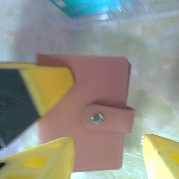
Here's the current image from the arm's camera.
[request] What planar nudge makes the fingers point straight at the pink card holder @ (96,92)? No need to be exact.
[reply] left by 0.01m, then up by 0.01m
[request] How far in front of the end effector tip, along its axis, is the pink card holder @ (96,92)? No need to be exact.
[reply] 0.05m
